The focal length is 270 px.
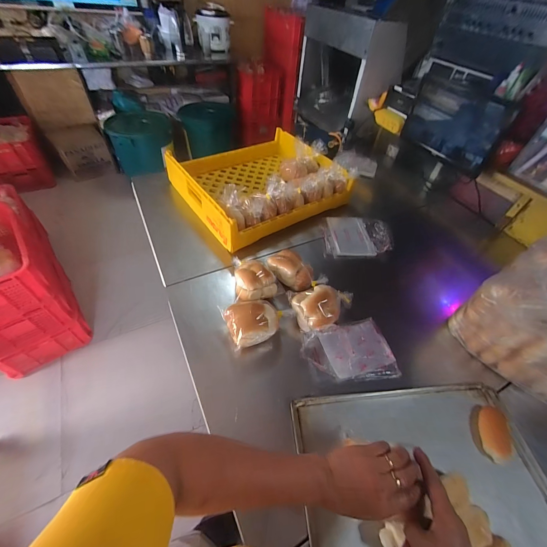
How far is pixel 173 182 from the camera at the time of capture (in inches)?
39.96

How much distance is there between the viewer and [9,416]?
3.723 ft

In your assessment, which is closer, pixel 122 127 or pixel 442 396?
pixel 442 396

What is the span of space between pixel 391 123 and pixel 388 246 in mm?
696

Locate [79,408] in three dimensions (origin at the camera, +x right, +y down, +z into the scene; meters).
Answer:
(-0.840, 0.585, 1.155)

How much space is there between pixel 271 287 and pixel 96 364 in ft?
3.304

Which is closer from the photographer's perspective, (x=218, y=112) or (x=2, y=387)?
(x=2, y=387)

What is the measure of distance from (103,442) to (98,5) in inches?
106.38

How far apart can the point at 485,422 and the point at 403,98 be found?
1226mm

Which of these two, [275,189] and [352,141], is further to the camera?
[352,141]

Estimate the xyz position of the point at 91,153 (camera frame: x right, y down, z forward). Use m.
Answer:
(-1.478, -0.971, 2.164)

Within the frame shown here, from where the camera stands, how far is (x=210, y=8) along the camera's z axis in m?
2.039

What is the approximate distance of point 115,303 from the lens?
1.473m

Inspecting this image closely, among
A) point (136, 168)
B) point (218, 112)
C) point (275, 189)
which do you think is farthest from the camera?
point (218, 112)

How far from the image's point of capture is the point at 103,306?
1457mm

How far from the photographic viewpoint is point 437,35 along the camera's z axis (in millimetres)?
1127

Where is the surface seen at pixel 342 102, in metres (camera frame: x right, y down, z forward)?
(0.406, -1.009, 1.570)

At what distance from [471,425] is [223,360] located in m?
0.555

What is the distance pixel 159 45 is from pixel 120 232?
1.492 meters

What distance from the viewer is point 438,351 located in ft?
2.556

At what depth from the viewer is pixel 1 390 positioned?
3.784 feet

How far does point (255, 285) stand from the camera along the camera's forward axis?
684mm

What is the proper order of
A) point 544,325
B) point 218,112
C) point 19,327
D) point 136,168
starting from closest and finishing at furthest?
point 544,325 → point 19,327 → point 136,168 → point 218,112
